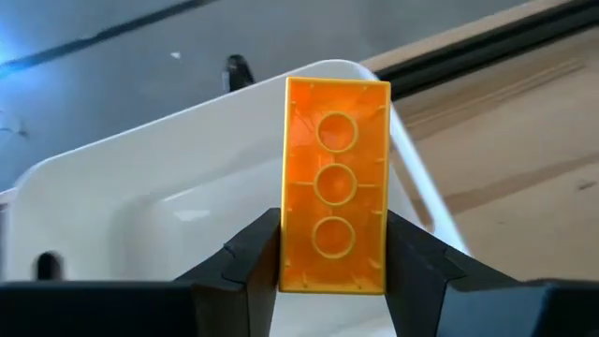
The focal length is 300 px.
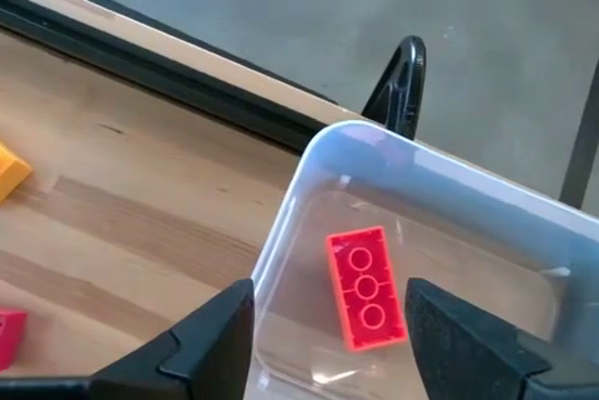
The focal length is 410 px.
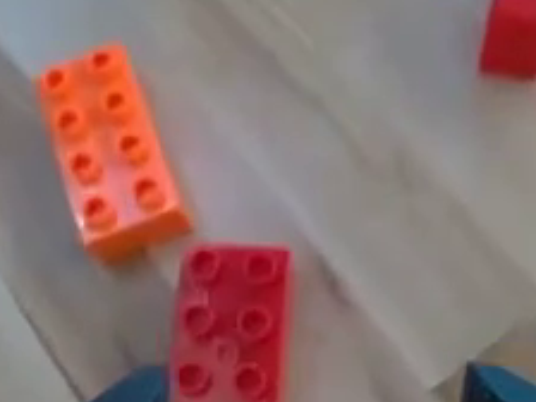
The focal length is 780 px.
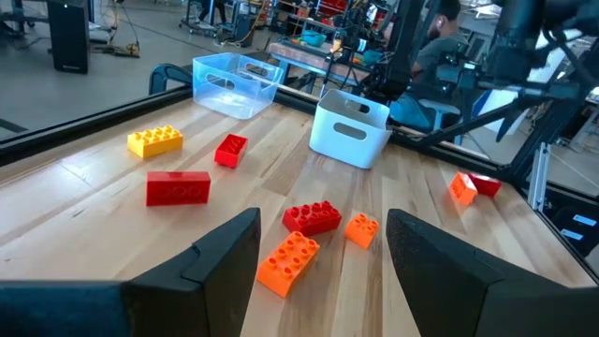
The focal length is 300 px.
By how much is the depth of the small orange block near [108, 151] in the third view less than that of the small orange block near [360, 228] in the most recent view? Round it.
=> 11 cm
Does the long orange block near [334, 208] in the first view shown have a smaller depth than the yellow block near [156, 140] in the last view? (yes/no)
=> yes
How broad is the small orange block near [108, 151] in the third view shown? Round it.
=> 3 cm
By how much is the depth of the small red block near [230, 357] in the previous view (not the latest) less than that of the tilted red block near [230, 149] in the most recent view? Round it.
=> 21 cm
